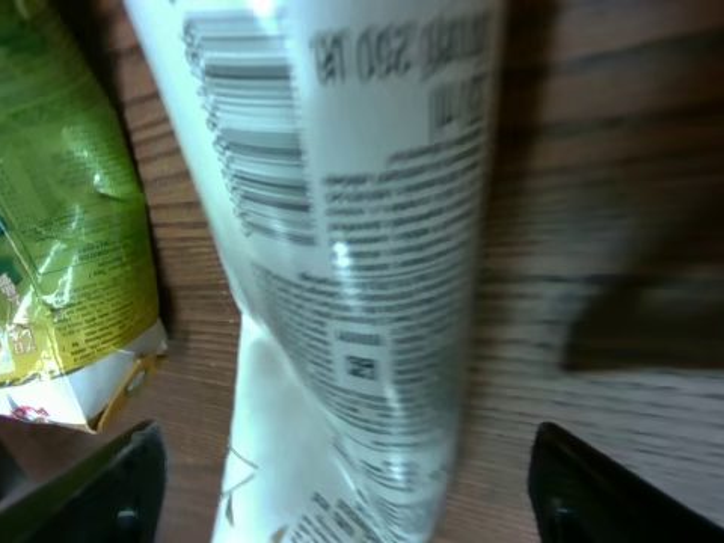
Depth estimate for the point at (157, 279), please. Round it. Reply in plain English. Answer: The point at (157, 279) has a depth from the camera of 16 cm.
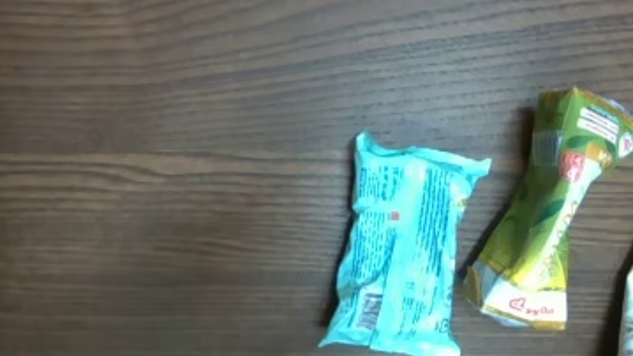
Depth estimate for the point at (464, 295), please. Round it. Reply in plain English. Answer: The point at (464, 295) has a depth from the camera of 35 cm.
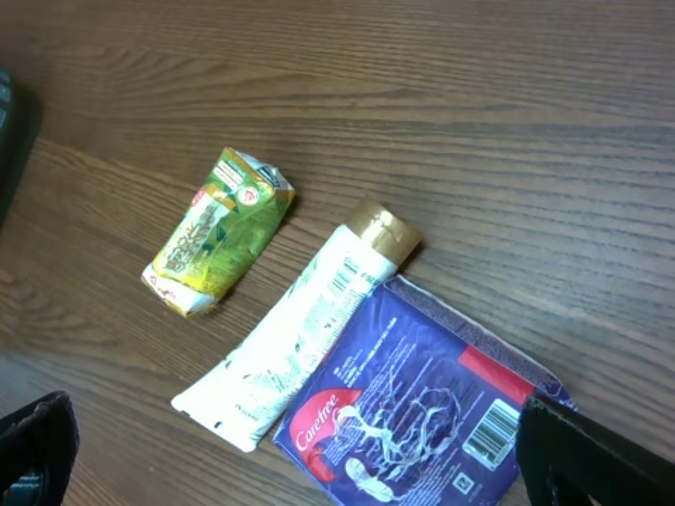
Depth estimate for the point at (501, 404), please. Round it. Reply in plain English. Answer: The point at (501, 404) has a depth from the camera of 24 cm.
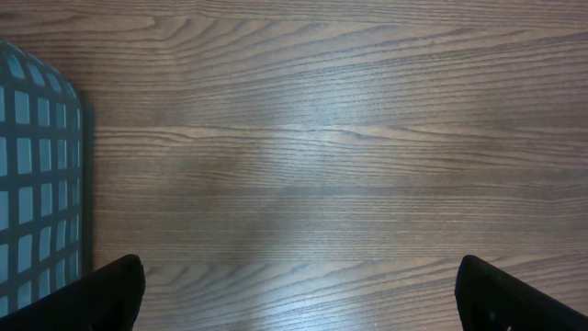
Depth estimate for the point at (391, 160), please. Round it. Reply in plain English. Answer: The point at (391, 160) has a depth from the camera of 36 cm.
